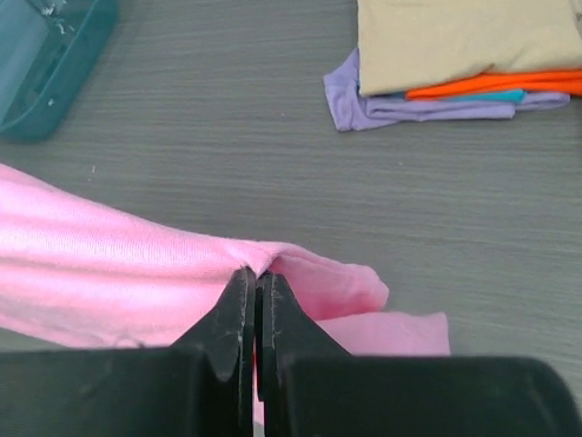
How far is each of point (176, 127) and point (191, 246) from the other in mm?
544

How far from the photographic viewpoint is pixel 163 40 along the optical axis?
2.444 feet

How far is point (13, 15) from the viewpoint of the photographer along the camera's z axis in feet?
2.738

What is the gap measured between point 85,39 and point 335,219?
530 millimetres

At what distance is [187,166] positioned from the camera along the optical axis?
2.046ft

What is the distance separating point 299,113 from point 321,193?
0.407ft

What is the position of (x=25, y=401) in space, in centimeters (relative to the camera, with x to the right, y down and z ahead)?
(-1.9, 1.3, 3.1)

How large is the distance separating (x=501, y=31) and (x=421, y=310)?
0.305 m

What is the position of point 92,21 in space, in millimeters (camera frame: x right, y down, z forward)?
(-326, -323, 743)

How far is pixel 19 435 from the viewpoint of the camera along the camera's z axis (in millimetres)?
30

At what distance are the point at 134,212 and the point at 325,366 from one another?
621 mm

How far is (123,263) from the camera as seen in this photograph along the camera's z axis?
0.499 feet

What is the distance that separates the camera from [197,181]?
60.8 centimetres

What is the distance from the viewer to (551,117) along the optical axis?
1.678 ft

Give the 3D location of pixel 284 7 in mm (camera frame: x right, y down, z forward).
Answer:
(-10, -317, 698)

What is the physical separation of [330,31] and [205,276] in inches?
22.87

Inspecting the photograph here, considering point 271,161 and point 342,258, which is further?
point 271,161

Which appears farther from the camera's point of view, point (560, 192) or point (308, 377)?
point (560, 192)

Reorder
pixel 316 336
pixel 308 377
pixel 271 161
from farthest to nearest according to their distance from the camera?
pixel 271 161, pixel 316 336, pixel 308 377

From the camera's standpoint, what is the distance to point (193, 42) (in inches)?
28.47

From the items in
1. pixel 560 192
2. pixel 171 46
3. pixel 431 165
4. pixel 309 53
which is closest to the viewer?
pixel 560 192

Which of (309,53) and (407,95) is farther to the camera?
(309,53)

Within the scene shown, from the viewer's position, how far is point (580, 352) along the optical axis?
0.414m
